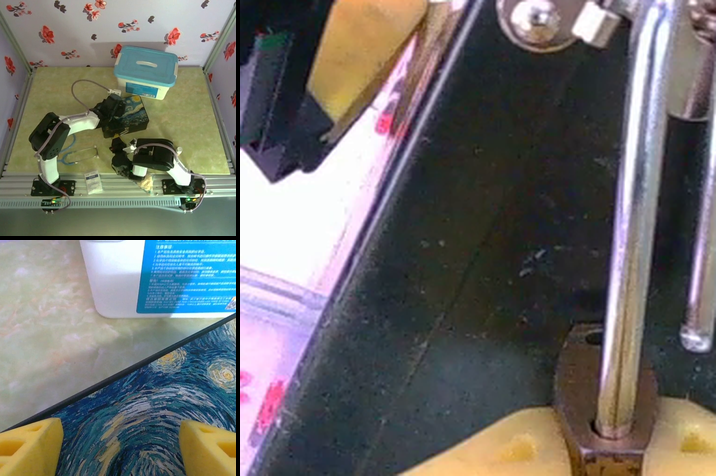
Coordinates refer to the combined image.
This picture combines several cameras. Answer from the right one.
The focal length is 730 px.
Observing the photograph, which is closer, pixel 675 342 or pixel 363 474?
pixel 675 342

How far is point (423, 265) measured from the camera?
0.378 ft

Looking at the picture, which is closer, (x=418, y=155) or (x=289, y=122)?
(x=418, y=155)

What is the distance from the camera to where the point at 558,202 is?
10.7 cm

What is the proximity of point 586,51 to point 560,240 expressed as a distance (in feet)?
0.098

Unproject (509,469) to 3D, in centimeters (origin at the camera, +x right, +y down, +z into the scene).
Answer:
(0.4, 2.4, 7.9)

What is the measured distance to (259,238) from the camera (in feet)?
2.705

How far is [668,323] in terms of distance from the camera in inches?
4.39

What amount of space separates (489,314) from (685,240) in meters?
0.034

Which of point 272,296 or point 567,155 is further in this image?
point 272,296

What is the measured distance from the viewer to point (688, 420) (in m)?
0.085

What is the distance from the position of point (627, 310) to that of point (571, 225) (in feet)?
0.109

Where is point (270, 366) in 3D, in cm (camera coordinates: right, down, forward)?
(-21.3, 13.2, 81.7)

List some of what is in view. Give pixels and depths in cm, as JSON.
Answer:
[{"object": "padlock", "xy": [588, 376], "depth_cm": 8.9}]

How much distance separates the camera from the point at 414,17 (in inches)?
8.02

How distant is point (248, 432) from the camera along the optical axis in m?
0.763

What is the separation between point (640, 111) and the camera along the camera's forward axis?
0.235ft

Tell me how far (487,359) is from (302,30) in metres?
0.073
